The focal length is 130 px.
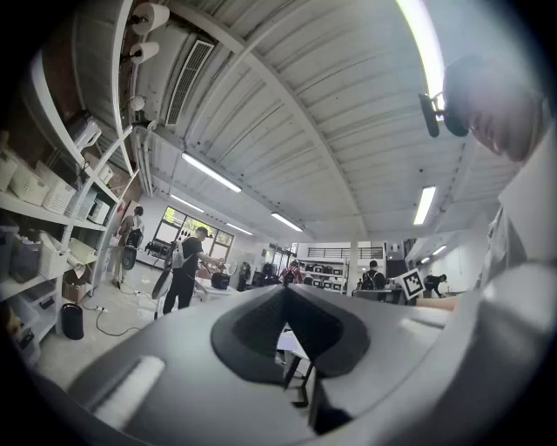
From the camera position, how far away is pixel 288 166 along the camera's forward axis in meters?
2.139

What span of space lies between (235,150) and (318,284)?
4109mm

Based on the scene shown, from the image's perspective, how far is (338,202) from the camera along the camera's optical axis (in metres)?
2.752

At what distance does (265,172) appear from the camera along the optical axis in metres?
2.377

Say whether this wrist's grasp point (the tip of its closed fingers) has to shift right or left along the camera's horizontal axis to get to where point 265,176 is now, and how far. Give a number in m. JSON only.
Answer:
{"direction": "left", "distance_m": 0.313}

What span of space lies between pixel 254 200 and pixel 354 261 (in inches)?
136.93

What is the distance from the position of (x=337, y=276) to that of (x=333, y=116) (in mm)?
3697

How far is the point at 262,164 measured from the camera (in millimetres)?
2206

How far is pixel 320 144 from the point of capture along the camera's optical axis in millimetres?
1399

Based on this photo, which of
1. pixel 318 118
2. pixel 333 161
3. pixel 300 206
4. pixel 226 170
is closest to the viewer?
pixel 318 118

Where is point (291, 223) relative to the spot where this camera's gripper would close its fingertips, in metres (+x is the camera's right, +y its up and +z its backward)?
(0.252, 0.003, -3.359)

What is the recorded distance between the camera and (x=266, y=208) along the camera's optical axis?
3283 mm

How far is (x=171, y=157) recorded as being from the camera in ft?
7.546

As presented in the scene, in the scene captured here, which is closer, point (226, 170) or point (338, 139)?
point (338, 139)

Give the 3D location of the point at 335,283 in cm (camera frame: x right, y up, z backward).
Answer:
(157.3, -180.8, -344.2)

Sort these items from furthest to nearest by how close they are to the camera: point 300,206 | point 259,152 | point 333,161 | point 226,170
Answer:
point 300,206 → point 226,170 → point 259,152 → point 333,161

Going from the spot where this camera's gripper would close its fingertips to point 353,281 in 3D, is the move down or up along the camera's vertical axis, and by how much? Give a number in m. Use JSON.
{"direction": "down", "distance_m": 1.758}

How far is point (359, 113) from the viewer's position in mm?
1090

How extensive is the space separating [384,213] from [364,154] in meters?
1.862

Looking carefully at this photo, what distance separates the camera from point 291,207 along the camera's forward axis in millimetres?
3424

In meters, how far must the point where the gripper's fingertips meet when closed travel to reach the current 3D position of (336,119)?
1.804

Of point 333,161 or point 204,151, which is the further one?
point 204,151

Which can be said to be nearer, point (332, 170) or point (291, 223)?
point (332, 170)

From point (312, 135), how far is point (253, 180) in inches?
65.26

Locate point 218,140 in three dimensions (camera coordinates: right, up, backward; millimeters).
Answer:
(-1040, 1329, -1824)

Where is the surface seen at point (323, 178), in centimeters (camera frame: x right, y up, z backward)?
(74.6, 77.4, -220.6)

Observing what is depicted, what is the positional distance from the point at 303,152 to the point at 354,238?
3449mm
